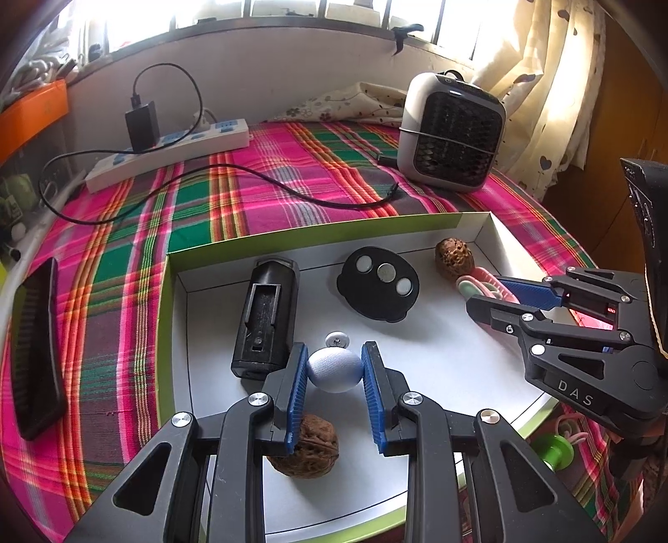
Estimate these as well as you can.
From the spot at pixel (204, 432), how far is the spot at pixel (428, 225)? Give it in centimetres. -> 17.6cm
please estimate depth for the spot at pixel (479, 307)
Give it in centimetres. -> 14.4cm
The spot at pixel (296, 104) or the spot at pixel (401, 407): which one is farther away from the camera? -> The spot at pixel (296, 104)
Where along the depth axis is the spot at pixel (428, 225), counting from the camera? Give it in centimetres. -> 17.1cm
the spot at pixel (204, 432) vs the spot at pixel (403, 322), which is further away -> The spot at pixel (403, 322)
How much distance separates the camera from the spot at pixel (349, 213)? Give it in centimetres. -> 21.2cm
